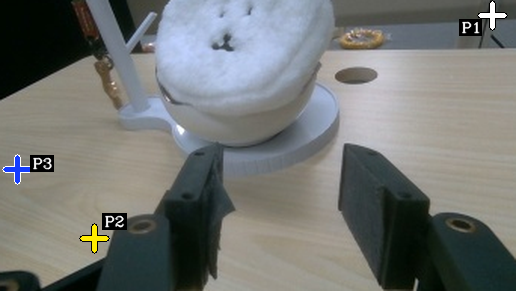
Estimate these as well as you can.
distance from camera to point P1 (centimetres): 128.5
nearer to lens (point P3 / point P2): point P2
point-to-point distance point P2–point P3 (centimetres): 17.3
